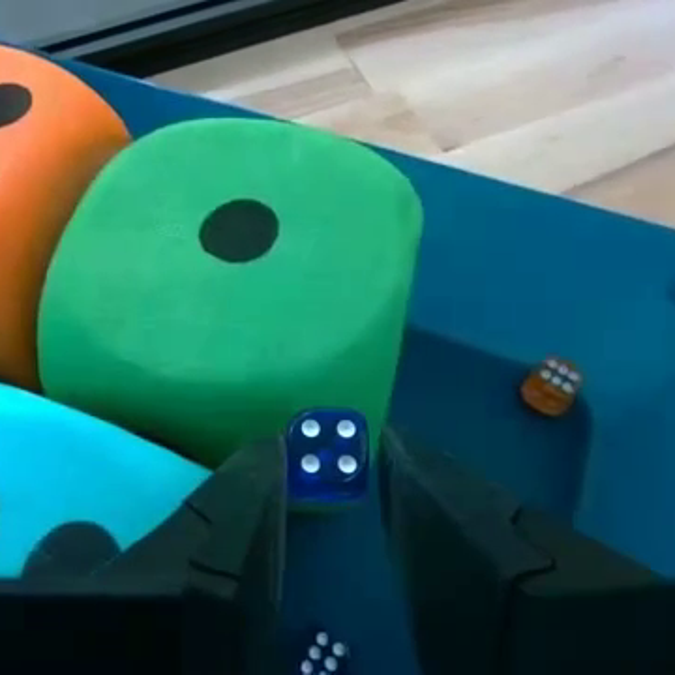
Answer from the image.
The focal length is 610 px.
Horizontally speaking, would a leftward step take the gripper away from the bright green die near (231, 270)?
No.
Is the gripper's fingertip position short of the bright green die after moving 7 centimetres forward?
No.
